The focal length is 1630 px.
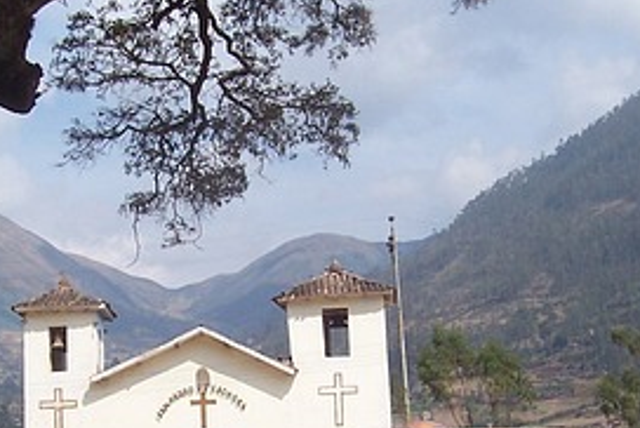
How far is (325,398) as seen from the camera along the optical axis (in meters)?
44.9

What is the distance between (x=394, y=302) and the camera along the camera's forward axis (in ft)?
147

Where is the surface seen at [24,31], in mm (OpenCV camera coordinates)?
(-2848, -1759, 15616)

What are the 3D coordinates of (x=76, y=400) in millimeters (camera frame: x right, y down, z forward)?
(-6852, 5264, 45419)

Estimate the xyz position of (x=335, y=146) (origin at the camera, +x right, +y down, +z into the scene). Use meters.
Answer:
(0.18, -0.81, 19.67)

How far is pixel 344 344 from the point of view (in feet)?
150

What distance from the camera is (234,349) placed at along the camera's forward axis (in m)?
45.2

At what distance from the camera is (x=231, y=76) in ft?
64.4

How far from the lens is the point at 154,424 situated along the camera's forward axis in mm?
44820

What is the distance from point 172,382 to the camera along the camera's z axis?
45.3 meters

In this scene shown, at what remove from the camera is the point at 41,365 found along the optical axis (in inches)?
1795

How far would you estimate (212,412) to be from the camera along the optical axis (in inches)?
1768
